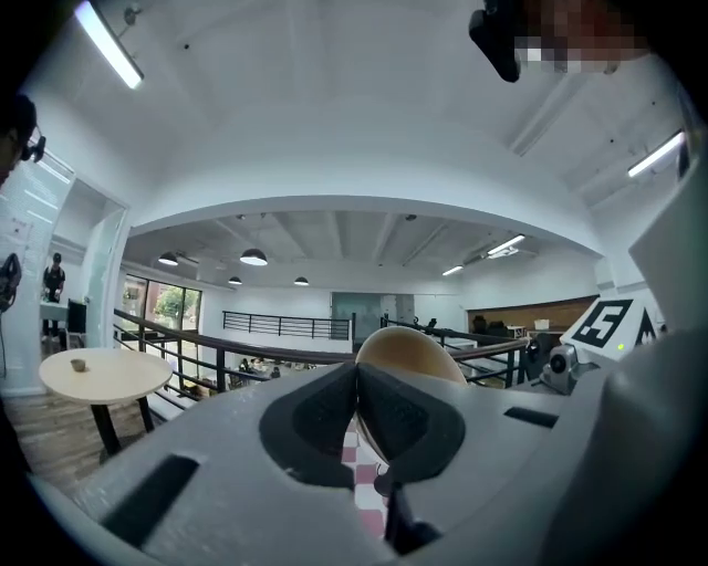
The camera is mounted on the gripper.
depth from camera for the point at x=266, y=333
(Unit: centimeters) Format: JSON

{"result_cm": 621.8}

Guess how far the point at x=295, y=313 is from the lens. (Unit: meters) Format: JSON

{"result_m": 6.314}

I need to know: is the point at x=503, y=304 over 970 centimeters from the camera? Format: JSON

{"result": false}

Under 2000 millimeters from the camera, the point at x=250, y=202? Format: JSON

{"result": true}

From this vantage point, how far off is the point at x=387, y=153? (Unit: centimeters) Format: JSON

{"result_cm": 131.0}

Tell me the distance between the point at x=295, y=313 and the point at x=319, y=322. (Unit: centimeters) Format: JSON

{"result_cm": 98.1}

